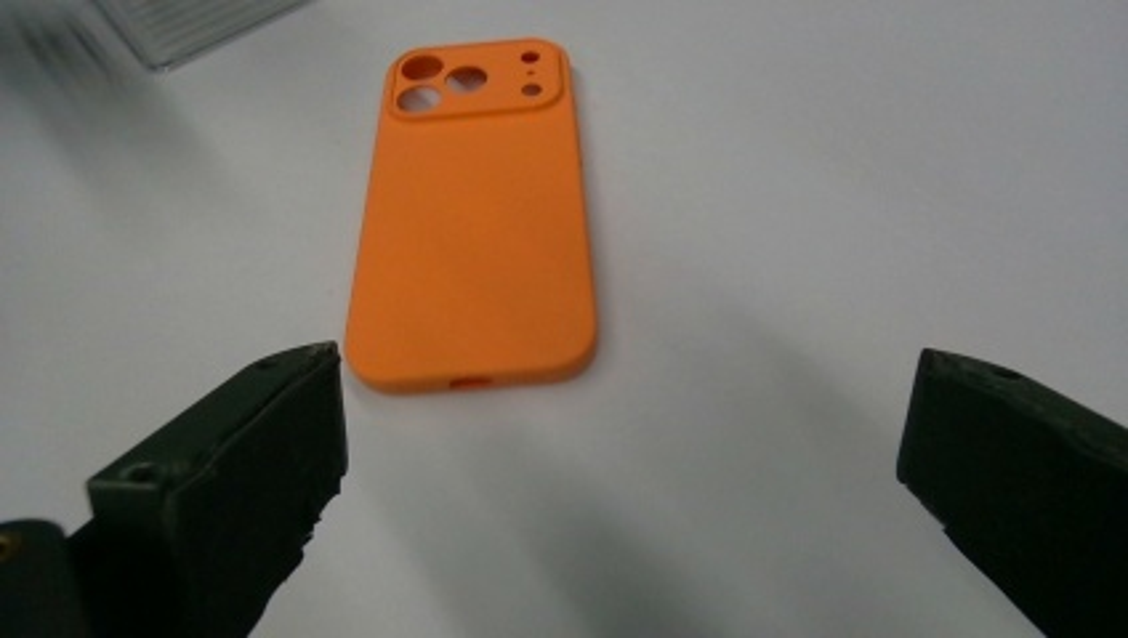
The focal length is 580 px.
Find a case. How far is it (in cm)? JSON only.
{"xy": [474, 221], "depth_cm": 19.2}
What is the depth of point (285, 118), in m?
0.244
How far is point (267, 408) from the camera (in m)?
0.065
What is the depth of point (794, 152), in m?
0.214
